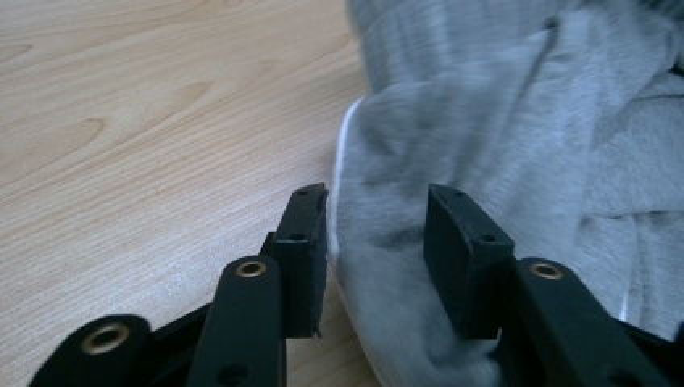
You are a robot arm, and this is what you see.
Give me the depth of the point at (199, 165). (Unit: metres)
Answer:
0.153 m
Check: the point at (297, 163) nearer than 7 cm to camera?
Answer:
no
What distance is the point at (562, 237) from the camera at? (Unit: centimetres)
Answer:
12.3 cm
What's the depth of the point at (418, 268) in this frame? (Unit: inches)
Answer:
4.3 in
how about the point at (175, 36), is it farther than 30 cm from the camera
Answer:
no
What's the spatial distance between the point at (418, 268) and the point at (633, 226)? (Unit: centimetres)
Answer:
10.8 cm
